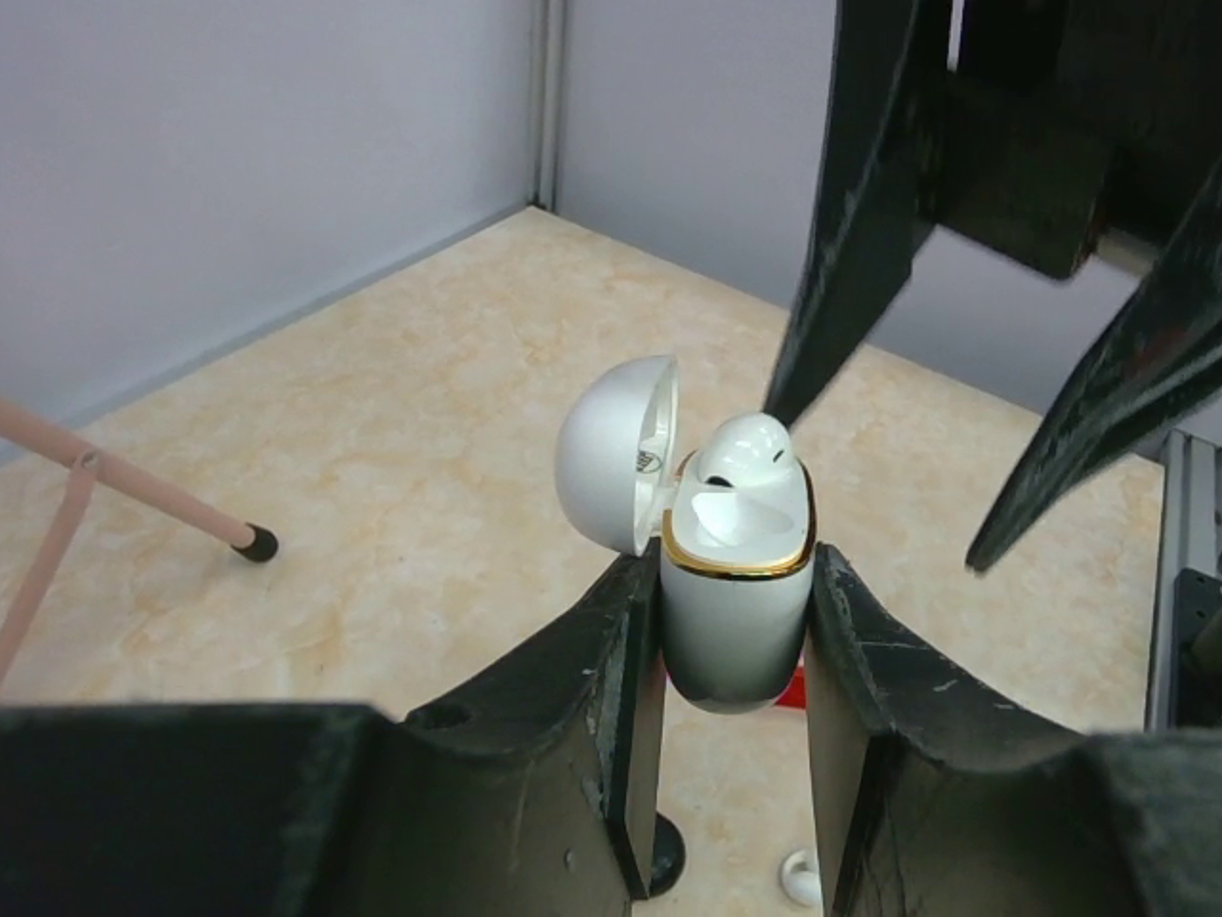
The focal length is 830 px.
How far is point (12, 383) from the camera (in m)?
0.53
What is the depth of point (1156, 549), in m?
0.66
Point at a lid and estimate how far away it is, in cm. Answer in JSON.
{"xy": [613, 447], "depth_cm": 11.6}
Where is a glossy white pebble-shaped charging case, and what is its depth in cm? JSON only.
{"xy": [726, 505], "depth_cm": 11.9}
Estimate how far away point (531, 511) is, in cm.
56.8
